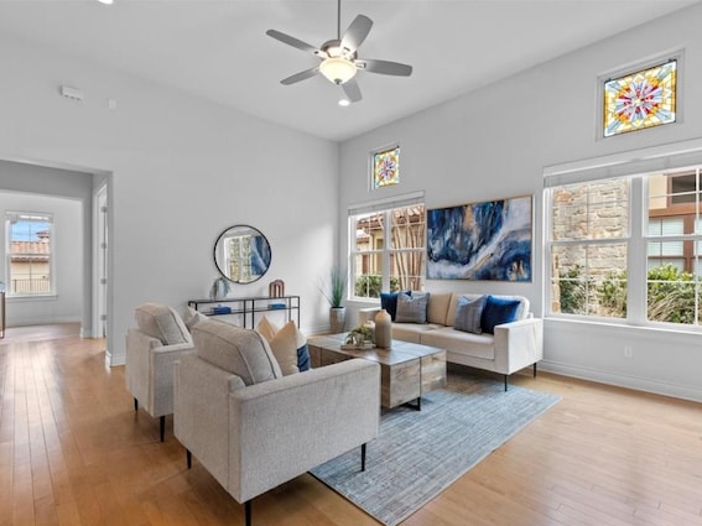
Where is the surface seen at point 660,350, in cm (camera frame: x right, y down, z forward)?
(293, 83, 344)

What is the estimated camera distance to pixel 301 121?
20.0ft

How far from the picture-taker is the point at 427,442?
2.59 meters

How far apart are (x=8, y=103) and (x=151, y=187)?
1.51 m

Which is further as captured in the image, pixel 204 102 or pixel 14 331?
pixel 14 331

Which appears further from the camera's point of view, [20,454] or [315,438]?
[20,454]

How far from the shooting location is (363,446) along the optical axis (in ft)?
7.36

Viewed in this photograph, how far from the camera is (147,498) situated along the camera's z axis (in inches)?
79.8

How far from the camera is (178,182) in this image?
5196 mm

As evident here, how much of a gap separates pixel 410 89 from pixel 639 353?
3.97 metres

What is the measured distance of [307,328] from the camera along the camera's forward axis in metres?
6.63

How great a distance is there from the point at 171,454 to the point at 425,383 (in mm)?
1932

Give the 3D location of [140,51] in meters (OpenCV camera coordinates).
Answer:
(-2.29, -2.31, 4.22)

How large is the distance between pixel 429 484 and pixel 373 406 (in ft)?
1.69

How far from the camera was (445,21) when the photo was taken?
350 cm

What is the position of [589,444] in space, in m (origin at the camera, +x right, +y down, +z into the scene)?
(1.65, 1.25, 2.53)

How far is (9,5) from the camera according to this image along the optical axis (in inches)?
139

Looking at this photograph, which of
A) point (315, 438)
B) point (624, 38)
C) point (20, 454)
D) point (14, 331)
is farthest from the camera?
point (14, 331)

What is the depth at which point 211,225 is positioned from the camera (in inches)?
217

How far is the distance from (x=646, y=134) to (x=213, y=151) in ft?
17.2

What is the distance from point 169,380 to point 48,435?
3.22ft

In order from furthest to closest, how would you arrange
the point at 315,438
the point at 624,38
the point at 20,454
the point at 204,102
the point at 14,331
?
the point at 14,331, the point at 204,102, the point at 624,38, the point at 20,454, the point at 315,438

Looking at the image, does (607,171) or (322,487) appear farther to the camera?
(607,171)
